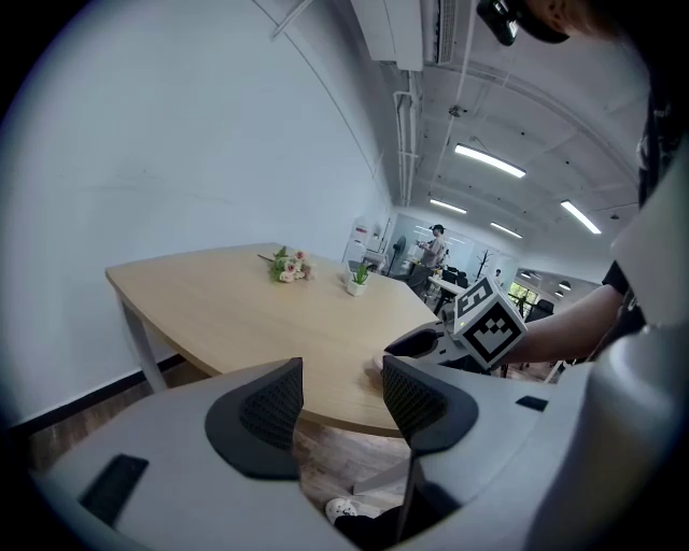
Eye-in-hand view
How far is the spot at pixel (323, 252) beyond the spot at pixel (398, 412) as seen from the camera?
2012 mm
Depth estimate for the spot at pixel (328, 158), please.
1422 mm
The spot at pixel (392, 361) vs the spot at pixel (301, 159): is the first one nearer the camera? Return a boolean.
true
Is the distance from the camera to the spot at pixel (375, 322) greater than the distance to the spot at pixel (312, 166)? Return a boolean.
false
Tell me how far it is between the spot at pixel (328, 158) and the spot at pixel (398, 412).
1863 mm
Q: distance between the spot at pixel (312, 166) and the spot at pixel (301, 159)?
168 mm
